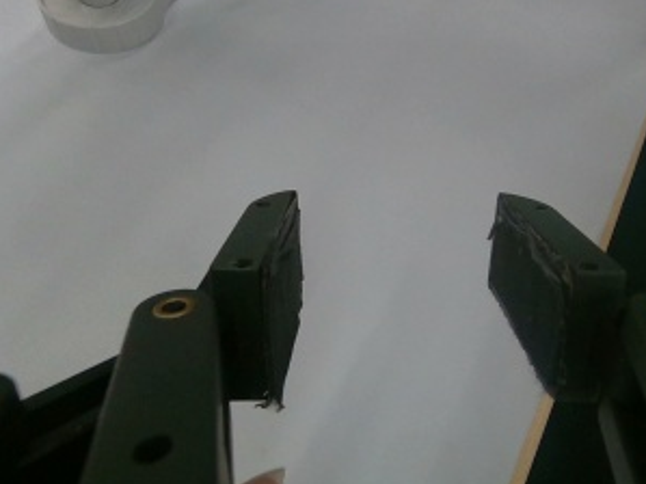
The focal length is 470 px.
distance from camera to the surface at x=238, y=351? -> Around 0.084 meters.
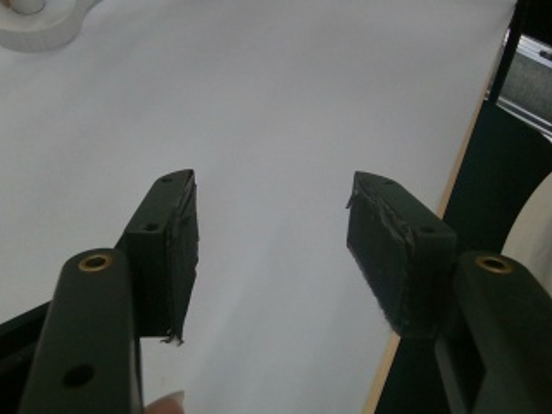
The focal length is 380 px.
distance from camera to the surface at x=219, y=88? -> Around 0.245 meters.
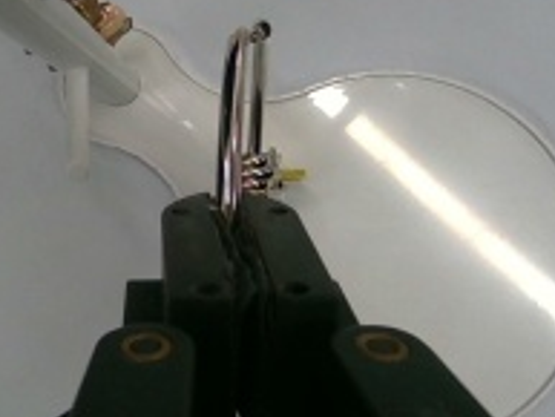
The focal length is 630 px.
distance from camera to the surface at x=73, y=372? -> Around 0.297 meters.
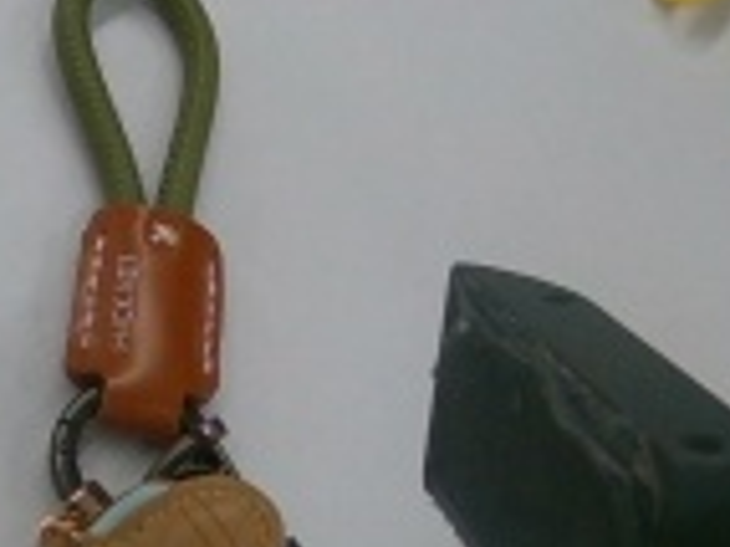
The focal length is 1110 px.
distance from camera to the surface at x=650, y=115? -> Around 0.267 meters.
